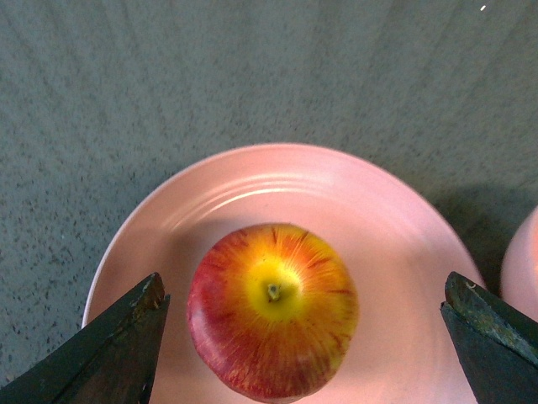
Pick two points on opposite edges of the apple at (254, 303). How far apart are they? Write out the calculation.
Physical size ~ 6.3 cm
Edges: (194, 276), (349, 346)
Apparent size = sqrt((349 - 194)**2 + (346 - 276)**2) = 170 px
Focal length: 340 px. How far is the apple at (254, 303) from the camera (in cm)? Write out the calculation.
Distance from the camera = focal length * physical size / apparent size = 340 * 6.3 / 170 = 12.6 cm
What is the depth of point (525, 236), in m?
0.163
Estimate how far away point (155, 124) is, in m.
0.256
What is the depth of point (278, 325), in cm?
11.7
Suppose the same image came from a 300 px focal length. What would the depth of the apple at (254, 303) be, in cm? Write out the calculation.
Distance from the camera = focal length * physical size / apparent size = 300 * 6.3 / 170 = 11.1 cm
